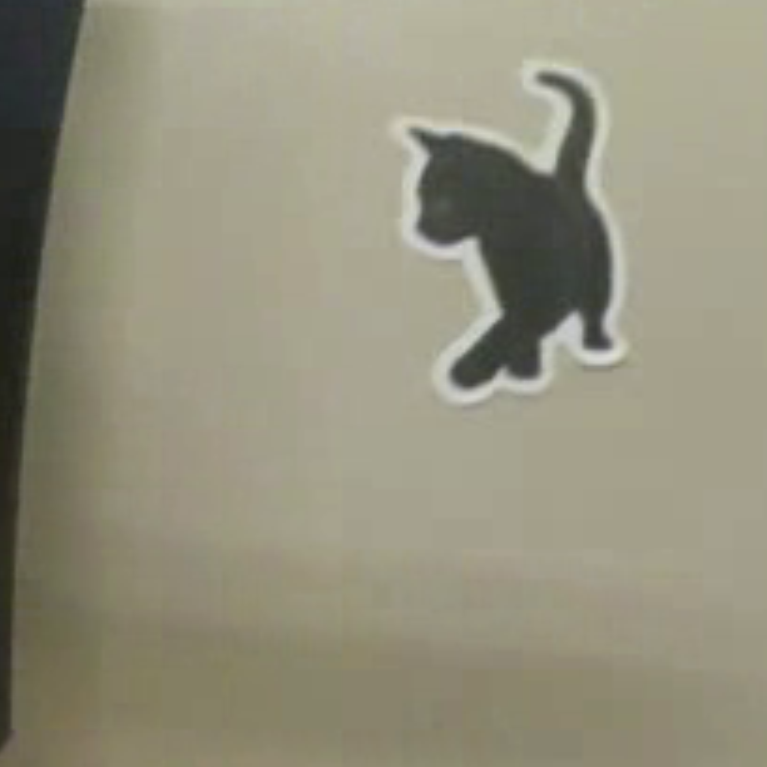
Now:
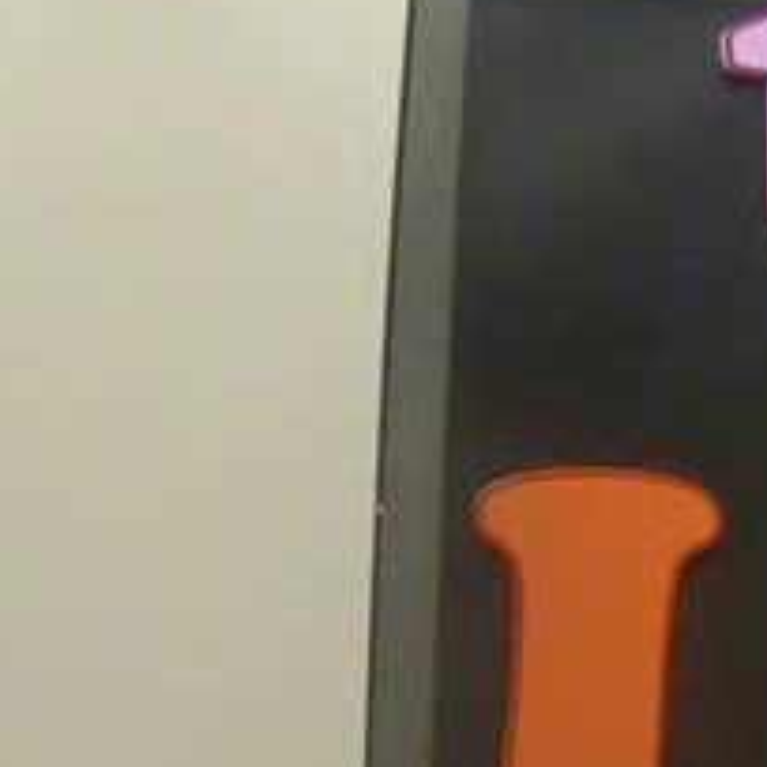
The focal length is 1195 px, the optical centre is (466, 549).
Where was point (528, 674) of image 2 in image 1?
out of view
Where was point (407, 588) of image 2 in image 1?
out of view
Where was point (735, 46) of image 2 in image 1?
out of view
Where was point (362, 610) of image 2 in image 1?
out of view
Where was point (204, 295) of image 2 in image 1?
out of view
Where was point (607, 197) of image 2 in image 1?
out of view
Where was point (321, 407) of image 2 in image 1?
out of view
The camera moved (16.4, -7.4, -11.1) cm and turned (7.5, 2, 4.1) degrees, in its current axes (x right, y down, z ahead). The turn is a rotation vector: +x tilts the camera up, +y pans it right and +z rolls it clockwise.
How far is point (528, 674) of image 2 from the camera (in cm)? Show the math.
Same point in image 1: out of view, so can't triangulate
Depth by eye ≈ 78.7 cm
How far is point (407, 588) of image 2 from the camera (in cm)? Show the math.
Same point in image 1: out of view, so can't triangulate
Depth by eye ≈ 32.1 cm
